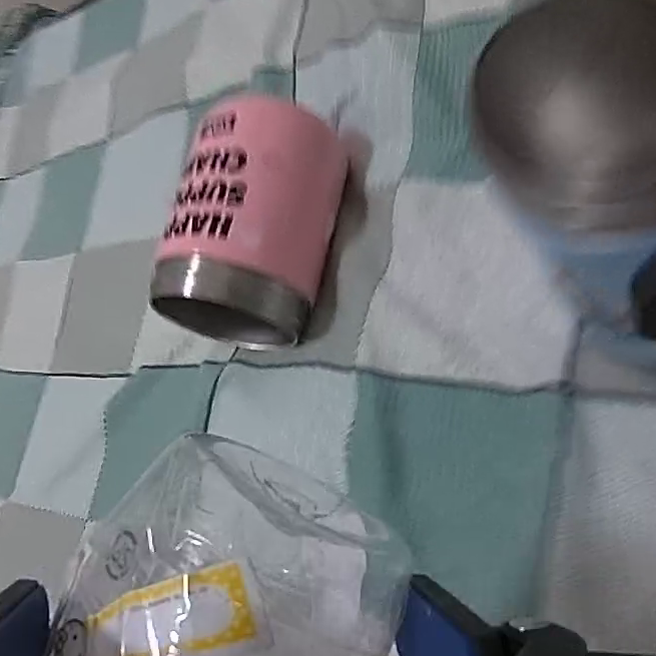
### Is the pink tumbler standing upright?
No, it's lying on its side.

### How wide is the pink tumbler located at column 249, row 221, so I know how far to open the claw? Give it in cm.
7.1 cm.

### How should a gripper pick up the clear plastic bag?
Pinch a loose fold of the plastic gently and lift slowly so it doesn't tear or slip.

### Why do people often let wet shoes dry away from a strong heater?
Strong heat can crack leather, warp the soles or weaken the glue.

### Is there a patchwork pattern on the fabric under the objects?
Yes, it is patchwork.

